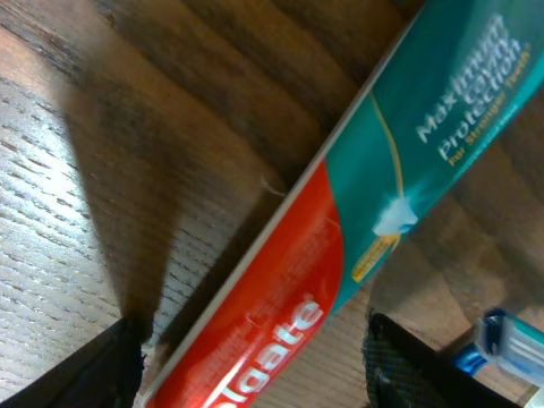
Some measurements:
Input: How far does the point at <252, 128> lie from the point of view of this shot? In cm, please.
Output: Roughly 7.1 cm.
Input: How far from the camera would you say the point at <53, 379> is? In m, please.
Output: Roughly 0.063 m.
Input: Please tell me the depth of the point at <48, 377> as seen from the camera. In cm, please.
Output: Roughly 6.3 cm.
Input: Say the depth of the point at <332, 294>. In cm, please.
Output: Roughly 7.5 cm.
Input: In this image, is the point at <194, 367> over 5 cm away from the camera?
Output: Yes.
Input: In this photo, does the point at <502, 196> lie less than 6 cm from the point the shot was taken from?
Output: No.
